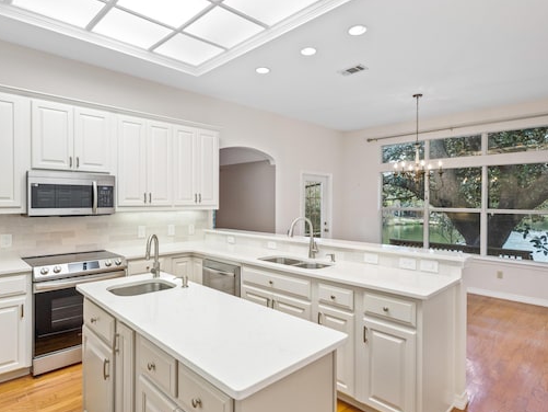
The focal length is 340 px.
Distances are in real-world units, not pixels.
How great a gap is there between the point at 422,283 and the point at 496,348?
1953 millimetres

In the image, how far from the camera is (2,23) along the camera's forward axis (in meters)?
2.85

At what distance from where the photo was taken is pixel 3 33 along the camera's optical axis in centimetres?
302

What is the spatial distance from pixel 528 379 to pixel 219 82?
14.3 ft

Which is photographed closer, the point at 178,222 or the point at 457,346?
the point at 457,346

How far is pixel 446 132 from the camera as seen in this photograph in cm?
583

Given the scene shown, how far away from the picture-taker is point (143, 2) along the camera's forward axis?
8.91ft

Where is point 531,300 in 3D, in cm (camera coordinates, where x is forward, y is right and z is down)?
(505, 379, 140)

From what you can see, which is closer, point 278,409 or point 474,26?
point 278,409

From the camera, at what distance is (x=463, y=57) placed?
3.49 metres

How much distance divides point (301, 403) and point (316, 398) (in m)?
0.10

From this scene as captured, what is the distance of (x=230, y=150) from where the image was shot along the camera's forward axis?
6908mm

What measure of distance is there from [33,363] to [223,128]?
3.51 m

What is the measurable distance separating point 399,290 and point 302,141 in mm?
4503

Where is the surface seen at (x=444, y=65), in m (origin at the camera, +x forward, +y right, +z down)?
(3.69, 1.84, -1.52)

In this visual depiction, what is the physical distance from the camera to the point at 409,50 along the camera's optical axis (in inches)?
131

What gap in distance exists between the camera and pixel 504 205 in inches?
211

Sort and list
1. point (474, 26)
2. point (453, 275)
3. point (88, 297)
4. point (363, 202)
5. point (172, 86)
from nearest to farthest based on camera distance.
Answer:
point (88, 297), point (453, 275), point (474, 26), point (172, 86), point (363, 202)

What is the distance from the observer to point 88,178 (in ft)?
10.9

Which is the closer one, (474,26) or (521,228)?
(474,26)

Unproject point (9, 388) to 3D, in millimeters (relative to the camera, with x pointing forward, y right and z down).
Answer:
(2715, -2114, 1455)

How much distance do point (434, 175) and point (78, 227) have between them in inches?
221

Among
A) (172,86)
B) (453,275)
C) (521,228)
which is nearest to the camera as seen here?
(453,275)
